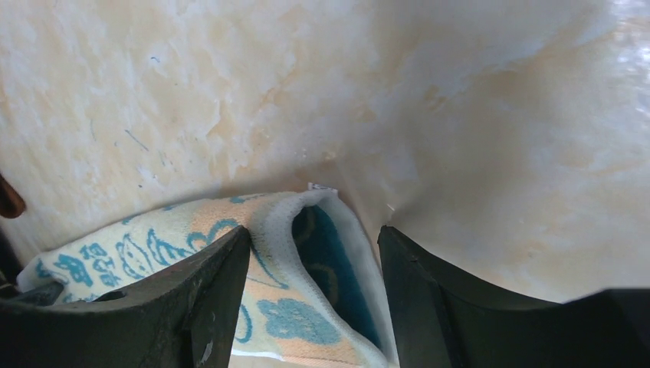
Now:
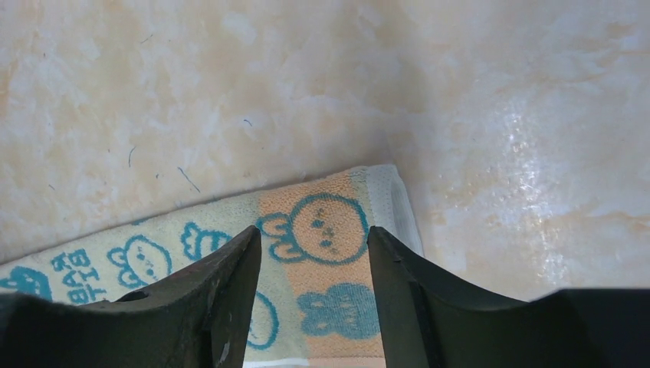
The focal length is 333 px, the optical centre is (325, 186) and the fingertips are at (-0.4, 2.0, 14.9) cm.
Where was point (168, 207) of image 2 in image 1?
[133, 173]
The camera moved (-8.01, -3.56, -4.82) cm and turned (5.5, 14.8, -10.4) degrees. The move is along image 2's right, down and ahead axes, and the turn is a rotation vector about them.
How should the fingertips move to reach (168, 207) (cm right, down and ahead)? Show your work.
Match in image 1: (133, 173)
Lens distortion: small
With the camera's turn undone = (133, 173) rotated by (-5.5, -14.8, 10.4) degrees = (1, 155)
Shift in x = 1 - 168 = -167 px
Pixels from centre = 1 - 325 = -324 px
Depth = (focal length * move right - pixels from centre * move ahead) / shift = (333 * (-8.01) - (-324) * (-4.82)) / (-167) = (-2667.33 - 1561.68) / (-167) = -4229.01 / (-167) = 25.3 cm
Right of the camera = (x - centre x) * depth / focal length = (168 - 325) * 25.3 / 333 = -11.9 cm
Down from the camera = (y - centre y) * depth / focal length = (207 - 186) * 25.3 / 333 = 1.6 cm
Offset = (right, down, depth) - fingertips = (-11.9, 1.6, 25.3) - (-0.4, 2.0, 14.9) = (-11.5, -0.4, 10.4) cm
Between the fingers? no
